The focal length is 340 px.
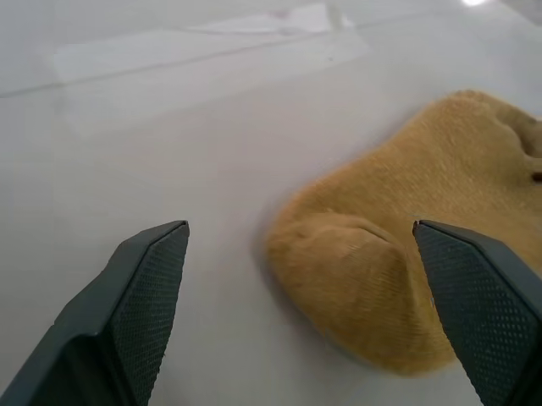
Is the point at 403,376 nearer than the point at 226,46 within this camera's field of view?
Yes

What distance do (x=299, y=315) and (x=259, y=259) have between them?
23mm

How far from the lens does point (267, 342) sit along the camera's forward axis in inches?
3.93

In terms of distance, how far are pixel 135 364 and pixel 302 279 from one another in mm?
58

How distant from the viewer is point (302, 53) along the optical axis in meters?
0.20

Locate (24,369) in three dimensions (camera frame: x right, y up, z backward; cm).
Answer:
(-3.9, -2.6, -5.2)

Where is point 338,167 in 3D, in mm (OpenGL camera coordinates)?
(29, 16, -147)

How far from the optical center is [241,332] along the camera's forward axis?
10.0 cm

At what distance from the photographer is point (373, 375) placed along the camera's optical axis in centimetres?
9.7

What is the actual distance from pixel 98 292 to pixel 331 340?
0.230ft

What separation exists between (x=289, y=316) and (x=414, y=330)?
0.124 feet

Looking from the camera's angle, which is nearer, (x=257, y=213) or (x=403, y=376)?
(x=403, y=376)

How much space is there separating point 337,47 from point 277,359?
18.7 centimetres

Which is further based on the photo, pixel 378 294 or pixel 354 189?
pixel 354 189

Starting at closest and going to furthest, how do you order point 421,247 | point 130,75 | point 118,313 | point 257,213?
point 118,313 → point 421,247 → point 257,213 → point 130,75

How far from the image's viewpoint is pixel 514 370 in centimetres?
6.1

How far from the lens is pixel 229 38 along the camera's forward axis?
19.2 cm

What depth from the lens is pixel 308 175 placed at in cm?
14.0

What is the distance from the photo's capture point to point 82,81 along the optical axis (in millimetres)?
150

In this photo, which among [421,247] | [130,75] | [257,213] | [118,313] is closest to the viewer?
[118,313]

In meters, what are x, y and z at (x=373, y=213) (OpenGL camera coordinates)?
(0.040, -0.004, -0.134)

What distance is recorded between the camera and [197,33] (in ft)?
0.62

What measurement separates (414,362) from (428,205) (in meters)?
0.07
